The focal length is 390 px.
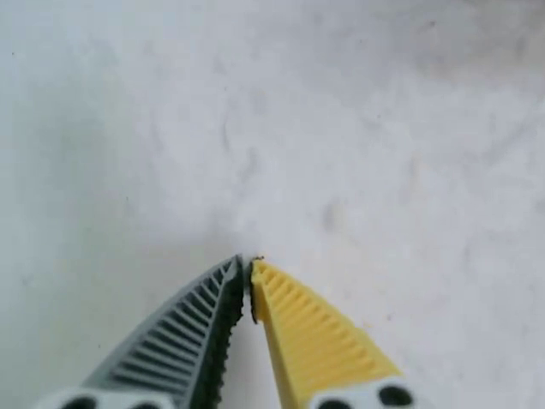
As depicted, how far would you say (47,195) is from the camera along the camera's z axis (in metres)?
0.166

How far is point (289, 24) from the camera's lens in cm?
15.4

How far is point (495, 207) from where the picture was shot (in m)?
0.129

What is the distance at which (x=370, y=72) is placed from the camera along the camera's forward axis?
0.473 feet

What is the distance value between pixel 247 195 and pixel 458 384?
9.6 cm

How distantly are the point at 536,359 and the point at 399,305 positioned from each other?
0.143 feet

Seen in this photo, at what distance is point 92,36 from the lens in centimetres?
17.3

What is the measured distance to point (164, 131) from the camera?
0.520 ft

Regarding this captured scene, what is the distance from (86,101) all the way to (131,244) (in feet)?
0.219

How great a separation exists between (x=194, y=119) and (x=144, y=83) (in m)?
0.029

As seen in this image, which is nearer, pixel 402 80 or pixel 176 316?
pixel 176 316

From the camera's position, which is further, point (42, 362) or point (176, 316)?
point (42, 362)

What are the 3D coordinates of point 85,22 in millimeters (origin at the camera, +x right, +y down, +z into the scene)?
(-84, -81, 175)

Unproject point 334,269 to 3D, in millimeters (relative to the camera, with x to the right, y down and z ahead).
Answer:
(22, 23, 137)

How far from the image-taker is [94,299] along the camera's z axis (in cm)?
15.5

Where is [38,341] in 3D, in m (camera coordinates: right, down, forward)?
(-0.095, 0.056, 0.157)

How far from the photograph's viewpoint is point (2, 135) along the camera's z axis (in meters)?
0.176

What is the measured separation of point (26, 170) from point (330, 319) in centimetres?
14.8

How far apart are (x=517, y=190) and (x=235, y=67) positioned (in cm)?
11.2

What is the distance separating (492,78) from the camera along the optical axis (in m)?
0.135
